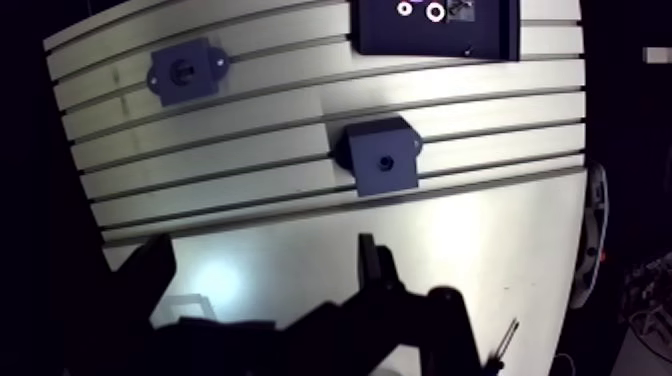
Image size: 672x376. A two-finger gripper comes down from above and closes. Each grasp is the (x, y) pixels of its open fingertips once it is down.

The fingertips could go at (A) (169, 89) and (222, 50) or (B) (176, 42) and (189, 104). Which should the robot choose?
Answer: B

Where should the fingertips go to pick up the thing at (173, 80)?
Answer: [[188, 37], [201, 102]]

